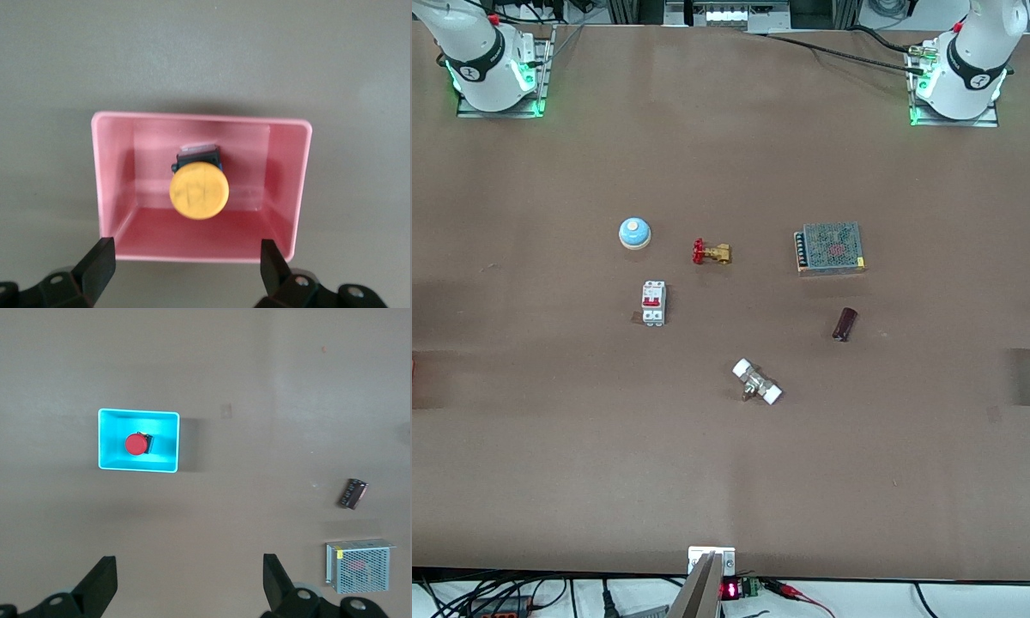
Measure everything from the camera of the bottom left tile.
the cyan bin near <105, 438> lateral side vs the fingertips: Left
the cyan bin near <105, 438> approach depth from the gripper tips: 12 inches
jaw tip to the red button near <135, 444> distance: 12 inches
